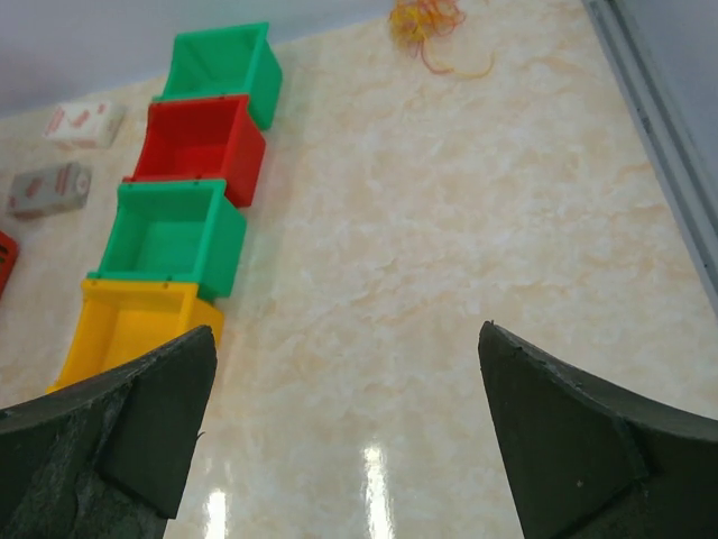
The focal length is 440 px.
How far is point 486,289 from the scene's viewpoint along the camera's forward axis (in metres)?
0.45

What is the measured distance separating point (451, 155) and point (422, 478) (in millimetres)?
352

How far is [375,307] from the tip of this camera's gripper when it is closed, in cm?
32.0

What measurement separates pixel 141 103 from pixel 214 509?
0.59 metres

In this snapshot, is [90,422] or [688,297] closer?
[90,422]

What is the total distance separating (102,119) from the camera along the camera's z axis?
64.8cm

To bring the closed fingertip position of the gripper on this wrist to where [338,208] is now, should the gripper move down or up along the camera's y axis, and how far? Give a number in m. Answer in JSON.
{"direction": "up", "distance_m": 0.098}

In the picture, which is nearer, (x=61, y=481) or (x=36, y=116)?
(x=61, y=481)

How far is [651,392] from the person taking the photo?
1.250 ft

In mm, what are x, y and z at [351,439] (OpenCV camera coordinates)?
(-7, 160, 422)

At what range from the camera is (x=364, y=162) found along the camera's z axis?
545 millimetres

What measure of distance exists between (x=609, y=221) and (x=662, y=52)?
24.1 centimetres

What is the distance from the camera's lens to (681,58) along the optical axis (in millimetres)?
484

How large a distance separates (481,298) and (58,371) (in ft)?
1.65

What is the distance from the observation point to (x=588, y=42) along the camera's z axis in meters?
0.54

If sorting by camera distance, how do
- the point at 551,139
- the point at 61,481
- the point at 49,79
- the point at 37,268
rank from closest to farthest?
the point at 61,481 < the point at 551,139 < the point at 37,268 < the point at 49,79

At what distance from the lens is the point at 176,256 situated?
21.63 inches

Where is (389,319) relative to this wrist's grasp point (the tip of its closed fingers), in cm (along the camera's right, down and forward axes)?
(3.6, 2.8, 31.1)

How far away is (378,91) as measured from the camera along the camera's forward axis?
0.58 m

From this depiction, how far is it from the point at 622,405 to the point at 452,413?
0.35 m

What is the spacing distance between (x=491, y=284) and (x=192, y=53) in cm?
52.1

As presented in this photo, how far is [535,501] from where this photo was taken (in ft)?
0.34

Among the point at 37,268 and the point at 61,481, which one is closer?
the point at 61,481

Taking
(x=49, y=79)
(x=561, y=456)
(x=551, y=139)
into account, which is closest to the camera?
(x=561, y=456)

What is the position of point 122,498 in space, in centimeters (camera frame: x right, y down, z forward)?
(-4.8, 4.5, 8.8)

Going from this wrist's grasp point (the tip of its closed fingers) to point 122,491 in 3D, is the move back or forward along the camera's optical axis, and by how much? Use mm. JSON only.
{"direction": "back", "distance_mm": 61}

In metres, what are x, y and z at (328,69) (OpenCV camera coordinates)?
(-0.044, -0.290, 0.622)
